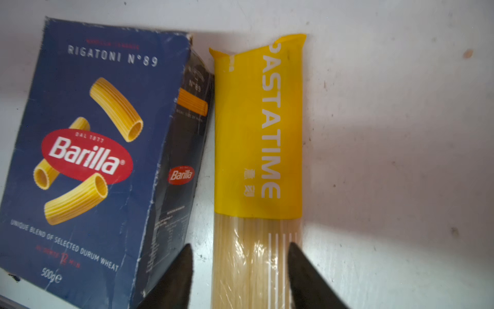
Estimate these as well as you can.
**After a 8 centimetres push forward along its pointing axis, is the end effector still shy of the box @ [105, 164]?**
Nope.

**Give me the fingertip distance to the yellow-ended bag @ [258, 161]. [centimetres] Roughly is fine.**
~7 centimetres.

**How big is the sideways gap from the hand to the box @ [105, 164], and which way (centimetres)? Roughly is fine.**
10 centimetres left.

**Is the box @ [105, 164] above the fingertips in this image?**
Yep.

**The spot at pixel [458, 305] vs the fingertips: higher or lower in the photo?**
Lower.

